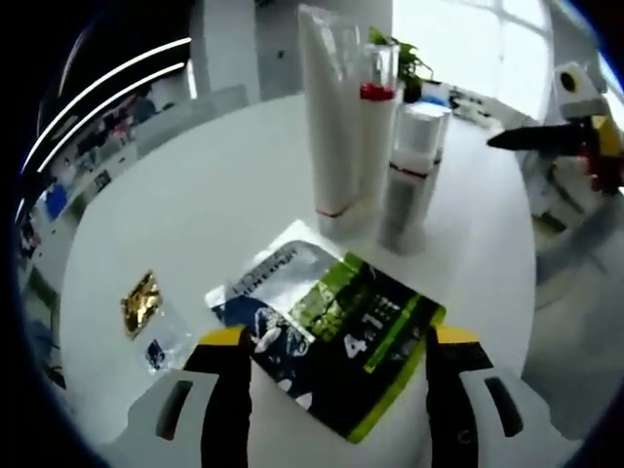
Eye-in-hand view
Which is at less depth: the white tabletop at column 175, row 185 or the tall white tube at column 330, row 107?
tall white tube
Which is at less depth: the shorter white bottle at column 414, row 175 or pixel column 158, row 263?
shorter white bottle at column 414, row 175
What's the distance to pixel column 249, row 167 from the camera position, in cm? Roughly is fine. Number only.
31
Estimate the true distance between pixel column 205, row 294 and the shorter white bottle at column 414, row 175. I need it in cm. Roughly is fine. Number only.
19
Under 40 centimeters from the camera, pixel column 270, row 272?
Yes
